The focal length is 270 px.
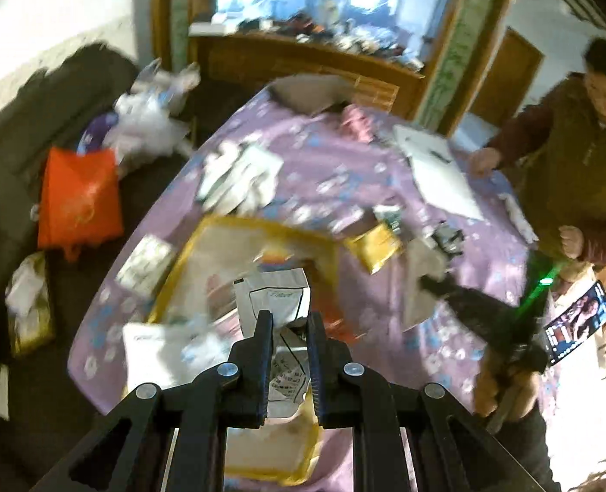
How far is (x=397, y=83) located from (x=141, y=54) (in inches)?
59.81

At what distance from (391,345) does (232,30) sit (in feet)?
4.667

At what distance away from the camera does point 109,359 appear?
226 millimetres

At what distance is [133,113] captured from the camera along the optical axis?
707 mm

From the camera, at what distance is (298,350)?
0.125 m

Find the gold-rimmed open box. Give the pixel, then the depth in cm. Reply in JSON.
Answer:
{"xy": [205, 233], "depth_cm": 34.4}

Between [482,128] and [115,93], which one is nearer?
[115,93]

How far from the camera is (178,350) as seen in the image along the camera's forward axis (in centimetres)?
22.6

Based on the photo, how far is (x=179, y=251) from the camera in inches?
12.84

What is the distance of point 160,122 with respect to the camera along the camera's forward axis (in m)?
0.793

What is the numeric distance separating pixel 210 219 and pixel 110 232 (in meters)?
0.521

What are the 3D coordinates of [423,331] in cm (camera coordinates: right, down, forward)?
(17.1, 11.9, 33.5)

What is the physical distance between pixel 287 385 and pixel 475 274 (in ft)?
1.469

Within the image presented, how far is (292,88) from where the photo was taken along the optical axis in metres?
0.576

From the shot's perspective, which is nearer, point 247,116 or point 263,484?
point 263,484

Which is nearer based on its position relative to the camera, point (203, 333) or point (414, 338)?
point (203, 333)

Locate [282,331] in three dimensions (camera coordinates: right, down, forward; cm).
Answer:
(-1.0, 4.3, 12.8)

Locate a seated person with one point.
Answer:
(584, 156)

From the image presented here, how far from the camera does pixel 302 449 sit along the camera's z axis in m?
0.212

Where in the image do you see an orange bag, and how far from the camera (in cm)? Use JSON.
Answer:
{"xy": [80, 199], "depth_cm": 53.7}

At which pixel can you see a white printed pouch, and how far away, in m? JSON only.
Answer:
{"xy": [276, 296], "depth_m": 0.140}
